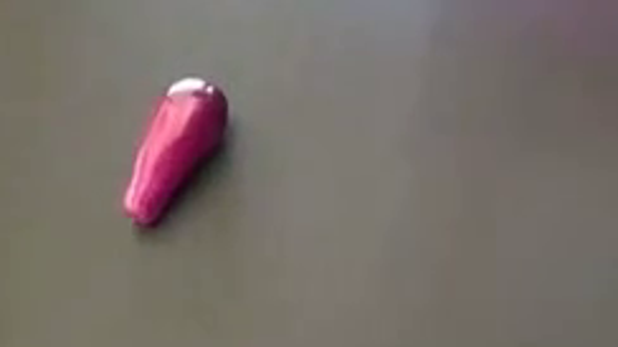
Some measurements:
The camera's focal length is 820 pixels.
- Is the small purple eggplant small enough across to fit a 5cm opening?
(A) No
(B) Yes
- B
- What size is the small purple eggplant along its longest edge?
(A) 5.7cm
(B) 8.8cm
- A
